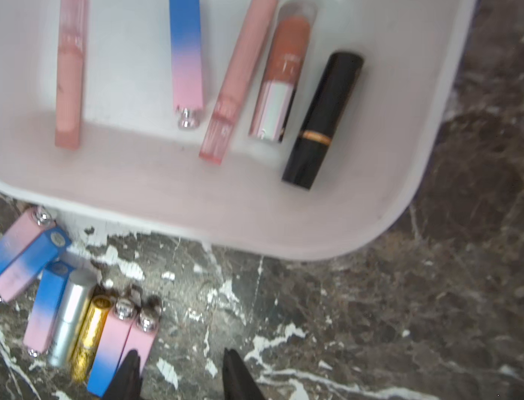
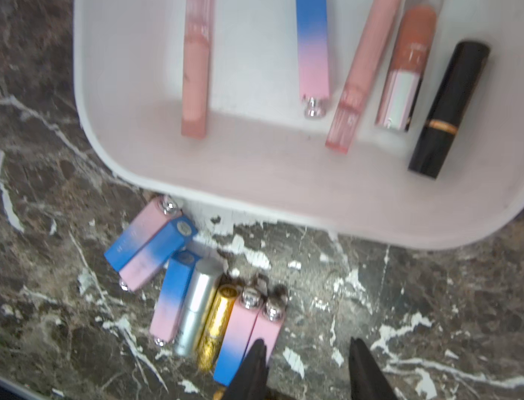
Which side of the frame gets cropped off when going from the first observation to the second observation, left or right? right
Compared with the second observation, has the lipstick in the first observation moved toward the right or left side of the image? left
